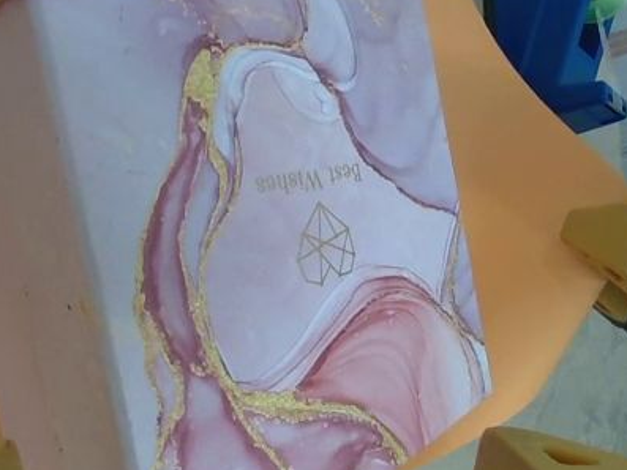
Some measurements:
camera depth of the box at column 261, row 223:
5.9 in
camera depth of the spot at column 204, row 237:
5.3 in
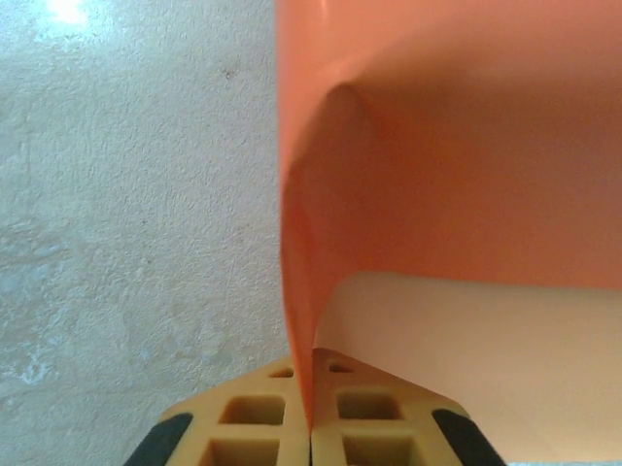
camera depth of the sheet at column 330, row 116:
4.1 in
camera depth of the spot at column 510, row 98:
4.0 in
